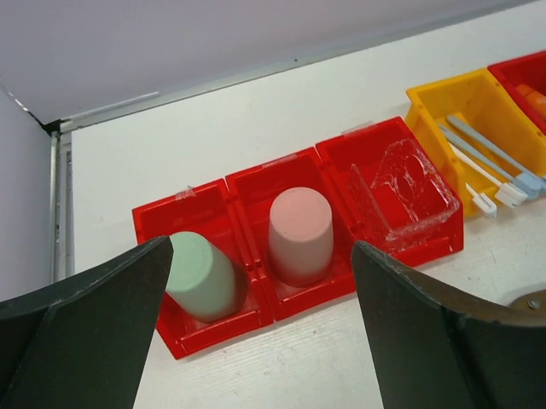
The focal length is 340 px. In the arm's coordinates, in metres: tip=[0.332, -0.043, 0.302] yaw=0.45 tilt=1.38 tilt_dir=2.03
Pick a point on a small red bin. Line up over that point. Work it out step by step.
Small red bin: pixel (254, 187)
Spot straight below the gripper: (289, 335)
Gap right in the image ~ -0.040 m
Gap up in the image ~ 0.176 m
Image right, in the arm's axes = (cos(yaw), sin(yaw)) = (cos(0.45), sin(0.45)) = (0.900, 0.435)
Image up, in the arm's axes = (-sin(yaw), cos(yaw)) = (-0.435, 0.900)
Move = gap right * image right + gap up * image up = -0.040 * (0.900, 0.435) + 0.176 * (-0.435, 0.900) = (-0.113, 0.141) m
New position = tip + move = (0.332, -0.043) + (-0.113, 0.141) = (0.219, 0.098) m
Distance to move = sqrt((-0.113)**2 + 0.141**2) = 0.181 m
Lined up to begin with (within 0.02 m)? 0.181 >= 0.02, so no
